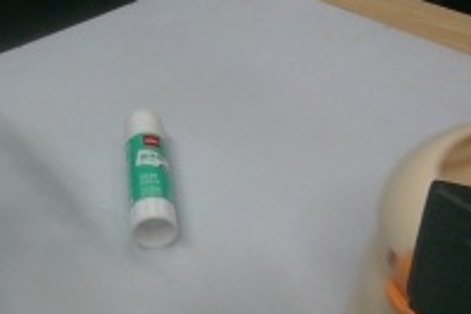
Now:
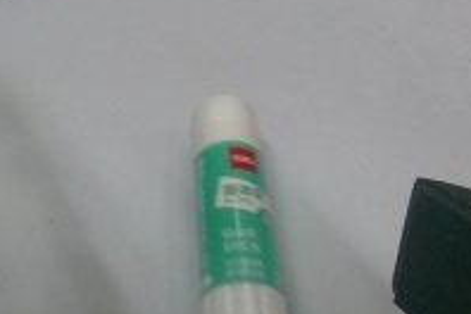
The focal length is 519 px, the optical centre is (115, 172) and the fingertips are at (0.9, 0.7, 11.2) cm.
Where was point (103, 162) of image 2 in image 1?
[71, 157]
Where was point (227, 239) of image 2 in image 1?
[141, 179]
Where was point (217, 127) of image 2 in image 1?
[137, 126]
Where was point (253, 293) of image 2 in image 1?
[155, 201]
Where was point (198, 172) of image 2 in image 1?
[127, 151]
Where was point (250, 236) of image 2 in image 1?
[154, 177]
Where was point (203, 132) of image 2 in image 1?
[129, 130]
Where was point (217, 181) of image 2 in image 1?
[137, 153]
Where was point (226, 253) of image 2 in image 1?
[141, 185]
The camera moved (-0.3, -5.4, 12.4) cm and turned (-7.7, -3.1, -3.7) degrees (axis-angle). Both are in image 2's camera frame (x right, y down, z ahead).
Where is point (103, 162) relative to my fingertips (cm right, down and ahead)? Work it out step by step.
Same point in image 1: (71, 157)
Lens distortion: small
With the camera's turn undone = (71, 157) rotated by (7.7, 3.1, 3.7) degrees = (102, 85)
Disparity in y = 85 - 162 = -77 px
Pixels from centre = 85 - 172 = -87 px
Depth = (focal length * move down - pixels from centre * move ahead) / disparity = (519 * (-5.4) - (-87) * 12.4) / (-77) = (-2802.6 - (-1078.8)) / (-77) = -1723.8 / (-77) = 22.4 cm
Right of the camera = (x - centre x) * depth / focal length = (103 - 115) * 22.4 / 519 = -0.5 cm
Down from the camera = (y - centre y) * depth / focal length = (162 - 172) * 22.4 / 519 = -0.4 cm
From the fingertips = (right, down, depth) - fingertips = (-0.5, -0.4, 22.4) - (0.9, 0.7, 11.2) = (-1.4, -1.1, 11.2) cm
Between the fingers? no
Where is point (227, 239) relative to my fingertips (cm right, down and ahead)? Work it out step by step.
Same point in image 1: (141, 179)
Lens distortion: small
With the camera's turn undone = (141, 179) rotated by (7.7, 3.1, 3.7) degrees = (171, 111)
Disparity in y = 111 - 239 = -128 px
Pixels from centre = 111 - 172 = -61 px
Depth = (focal length * move down - pixels from centre * move ahead) / disparity = (519 * (-5.4) - (-61) * 12.4) / (-128) = (-2802.6 - (-756.4)) / (-128) = -2046.2 / (-128) = 16.0 cm
Right of the camera = (x - centre x) * depth / focal length = (227 - 115) * 16.0 / 519 = 3.5 cm
Down from the camera = (y - centre y) * depth / focal length = (239 - 172) * 16.0 / 519 = 2.1 cm
From the fingertips = (right, down, depth) - fingertips = (3.5, 2.1, 16.0) - (0.9, 0.7, 11.2) = (2.6, 1.4, 4.8) cm
Between the fingers? no
